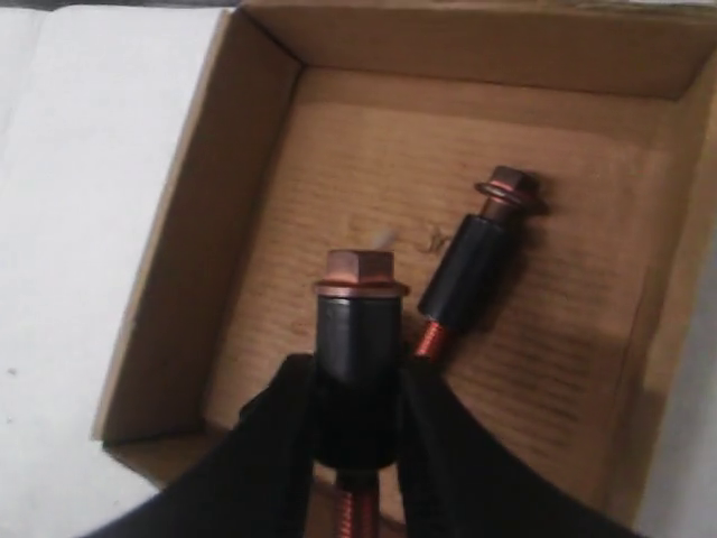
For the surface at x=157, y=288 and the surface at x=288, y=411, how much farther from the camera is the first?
3.9 in.
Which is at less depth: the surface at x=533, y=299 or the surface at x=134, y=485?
The surface at x=533, y=299.
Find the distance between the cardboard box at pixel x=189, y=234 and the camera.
7.7 in.
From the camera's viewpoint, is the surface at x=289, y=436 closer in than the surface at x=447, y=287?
Yep.
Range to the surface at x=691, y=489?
5.9 in.
